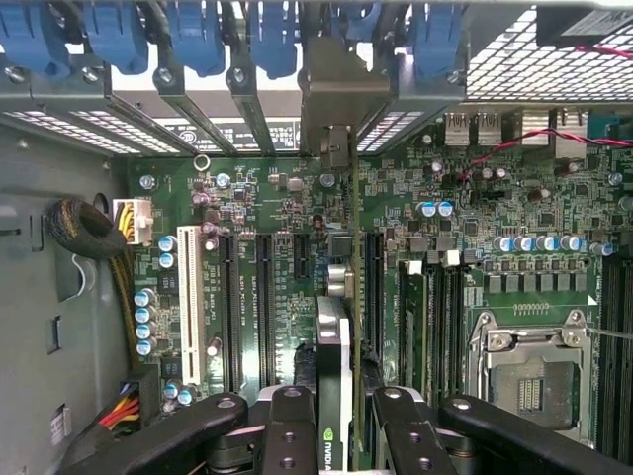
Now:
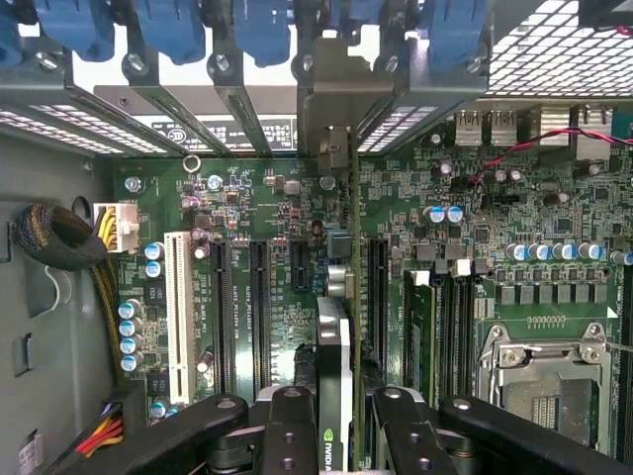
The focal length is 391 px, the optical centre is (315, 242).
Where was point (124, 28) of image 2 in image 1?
[155, 46]
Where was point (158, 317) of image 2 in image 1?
[171, 305]
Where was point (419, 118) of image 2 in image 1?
[409, 121]
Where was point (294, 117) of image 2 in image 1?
[296, 119]
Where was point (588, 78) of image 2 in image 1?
[562, 84]
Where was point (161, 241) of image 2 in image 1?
[174, 235]
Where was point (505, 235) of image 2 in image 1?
[493, 228]
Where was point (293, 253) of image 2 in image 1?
[295, 245]
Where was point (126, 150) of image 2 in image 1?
[142, 150]
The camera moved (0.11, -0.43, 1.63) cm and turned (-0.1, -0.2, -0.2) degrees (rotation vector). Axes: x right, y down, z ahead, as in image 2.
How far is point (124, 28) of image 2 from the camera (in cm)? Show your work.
In image 1: (155, 46)
Lens distortion: small
Corrected for the turn = (155, 46) rotated by (0.1, 0.2, 0.2) degrees = (157, 45)
Disparity in x = 157 - 124 = 33 px
Pixels from centre = 157 - 315 = -158 px
Depth = (focal length * move right - pixels from centre * move ahead) / disparity = (391 * 0.11 - (-158) * 1.63) / 33 = (43.01 - (-257.54)) / 33 = 300.55 / 33 = 9.1 cm
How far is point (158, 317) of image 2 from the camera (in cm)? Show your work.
In image 1: (171, 305)
Lens distortion: small
Corrected for the turn = (171, 305) rotated by (0.1, 0.2, 0.2) degrees = (172, 304)
Disparity in x = 172 - 158 = 14 px
Pixels from centre = 172 - 315 = -143 px
Depth = (focal length * move right - pixels from centre * move ahead) / disparity = (391 * 0.11 - (-143) * 1.63) / 14 = (43.01 - (-233.09)) / 14 = 276.1 / 14 = 19.7 cm
